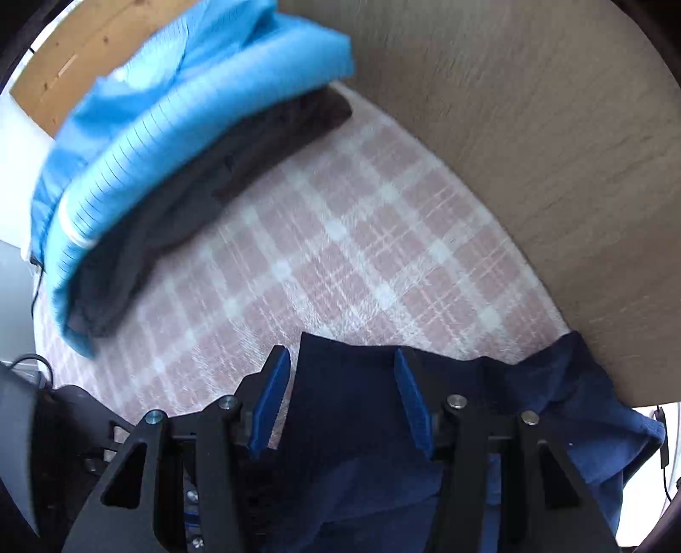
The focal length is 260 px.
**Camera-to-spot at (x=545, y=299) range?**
From where the picture was taken, the spot at (x=545, y=299) is about 130 mm away.

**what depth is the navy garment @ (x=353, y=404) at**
The range from the camera to the navy garment @ (x=353, y=404) is 145 mm.

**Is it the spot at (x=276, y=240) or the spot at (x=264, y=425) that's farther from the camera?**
Out of the spot at (x=276, y=240) and the spot at (x=264, y=425), the one further from the camera is the spot at (x=276, y=240).

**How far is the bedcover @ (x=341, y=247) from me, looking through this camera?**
The camera is separated from the bedcover @ (x=341, y=247) by 156 mm.

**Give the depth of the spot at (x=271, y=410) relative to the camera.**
The distance from the camera to the spot at (x=271, y=410) is 89 mm.

